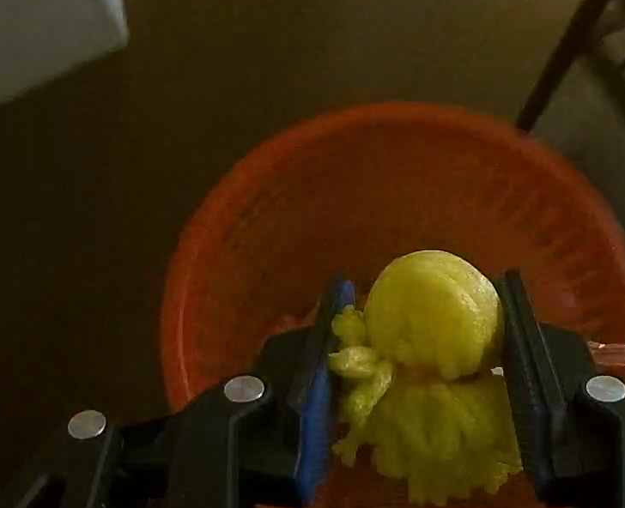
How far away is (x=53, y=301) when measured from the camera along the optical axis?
79.0 centimetres

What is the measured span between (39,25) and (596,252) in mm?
944

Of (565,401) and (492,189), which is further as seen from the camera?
(492,189)

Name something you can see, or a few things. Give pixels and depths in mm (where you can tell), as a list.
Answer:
- orange mesh waste basket (400, 191)
- crumpled yellow wrapper (434, 337): 95 mm

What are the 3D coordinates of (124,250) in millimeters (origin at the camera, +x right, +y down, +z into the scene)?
(-300, 3, 809)

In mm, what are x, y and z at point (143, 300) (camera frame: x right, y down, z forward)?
(-259, 78, 782)

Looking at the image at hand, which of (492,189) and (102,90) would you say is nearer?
(492,189)

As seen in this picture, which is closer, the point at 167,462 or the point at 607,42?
the point at 167,462

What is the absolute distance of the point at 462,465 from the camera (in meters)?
0.101

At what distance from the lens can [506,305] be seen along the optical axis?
10.2cm

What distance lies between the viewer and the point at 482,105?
2.903 ft

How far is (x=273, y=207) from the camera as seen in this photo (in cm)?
25.4

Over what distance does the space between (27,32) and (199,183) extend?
0.436 m

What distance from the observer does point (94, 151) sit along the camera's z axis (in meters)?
0.867

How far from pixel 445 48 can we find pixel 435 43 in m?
0.022

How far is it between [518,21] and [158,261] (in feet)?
2.745

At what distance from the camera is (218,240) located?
0.760ft

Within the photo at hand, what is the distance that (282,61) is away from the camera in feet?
3.058
